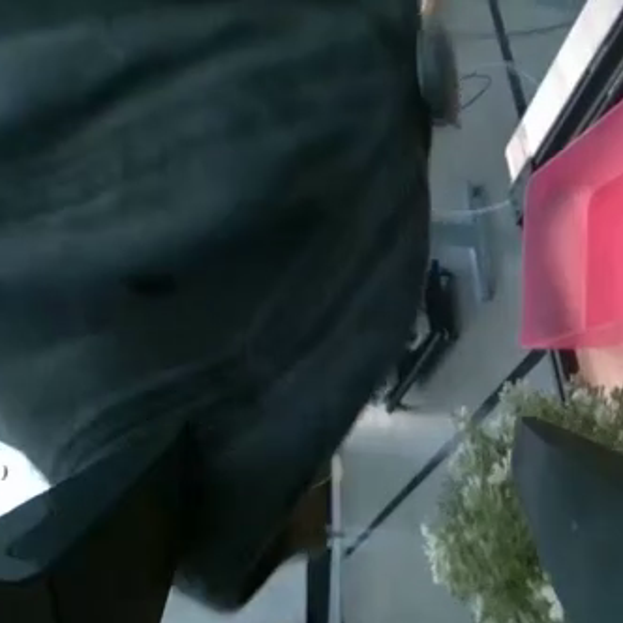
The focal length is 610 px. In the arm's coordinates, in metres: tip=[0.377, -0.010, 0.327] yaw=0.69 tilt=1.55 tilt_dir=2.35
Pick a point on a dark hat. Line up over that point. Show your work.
Dark hat: pixel (152, 252)
Going straight down, the gripper lands at: (357, 449)
Offset right in the picture ≈ 0.023 m (as if seen from straight overhead; perspective puts the point's pixel left of the landing spot)
Offset up in the picture ≈ 0.015 m
Picture right, in the arm's axes = (cos(yaw), sin(yaw)) = (cos(0.69), sin(0.69)) = (0.771, 0.637)
Picture up, in the arm's axes = (-sin(yaw), cos(yaw)) = (-0.637, 0.771)
Move = offset right × picture right + offset up × picture up = 0.023 × (0.771, 0.637) + 0.015 × (-0.637, 0.771) = (0.008, 0.026) m
New position = tip + move = (0.377, -0.010) + (0.008, 0.026) = (0.385, 0.016) m
Length of the move = √(0.008² + 0.026²) = 0.027 m
Already lined up (within 0.02 m)? 0.027 ≥ 0.02, so no
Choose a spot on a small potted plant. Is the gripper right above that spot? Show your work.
Small potted plant: pixel (481, 552)
Going straight down, the gripper lands at: (357, 449)
Offset right in the picture ≈ -0.170 m (as if seen from straight overhead; perspective puts the point's pixel right of the landing spot)
Offset up in the picture ≈ 0.177 m (as if seen from straight overhead; perspective puts the point's pixel below the landing spot)
Picture right, in the arm's axes = (cos(yaw), sin(yaw)) = (cos(0.69), sin(0.69)) = (0.771, 0.637)
Picture up, in the arm's axes = (-sin(yaw), cos(yaw)) = (-0.637, 0.771)
Move = offset right × picture right + offset up × picture up = -0.170 × (0.771, 0.637) + 0.177 × (-0.637, 0.771) = (-0.244, 0.028) m
New position = tip + move = (0.377, -0.010) + (-0.244, 0.028) = (0.133, 0.018) m
Length of the move = √((-0.244)² + 0.028²) = 0.246 m
Lined up (within 0.02 m)? 0.246 ≥ 0.02, so no
